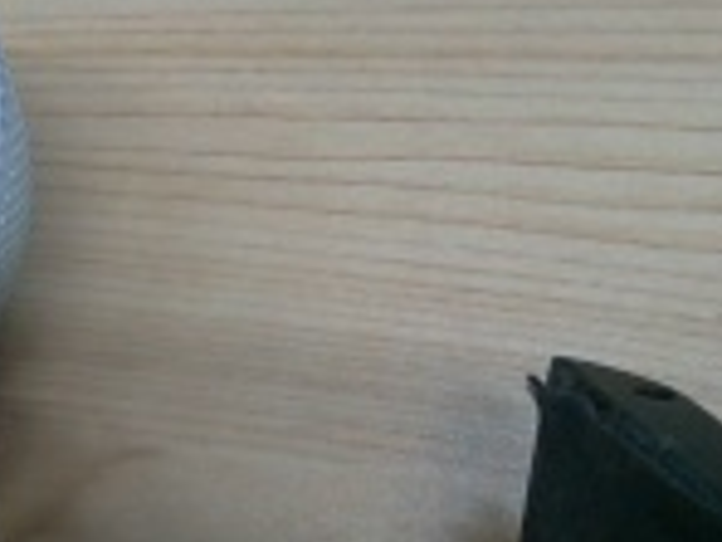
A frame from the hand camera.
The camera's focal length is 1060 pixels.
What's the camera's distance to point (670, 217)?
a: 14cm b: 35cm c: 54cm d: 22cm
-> a
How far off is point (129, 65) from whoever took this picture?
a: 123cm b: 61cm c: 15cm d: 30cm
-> c
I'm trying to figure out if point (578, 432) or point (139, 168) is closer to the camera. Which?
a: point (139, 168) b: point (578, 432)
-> b
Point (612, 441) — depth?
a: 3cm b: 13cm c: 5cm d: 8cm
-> d
